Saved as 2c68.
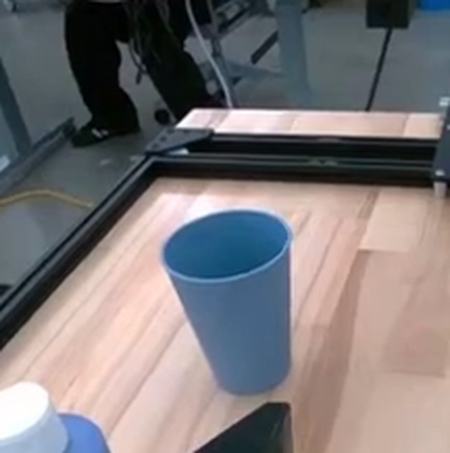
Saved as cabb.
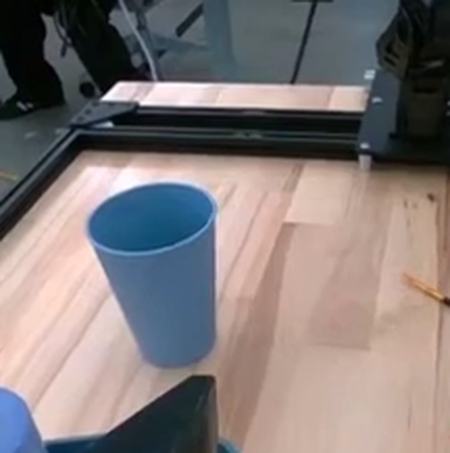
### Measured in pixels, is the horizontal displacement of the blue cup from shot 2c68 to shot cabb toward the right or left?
left

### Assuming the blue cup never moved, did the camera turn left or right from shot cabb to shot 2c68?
left

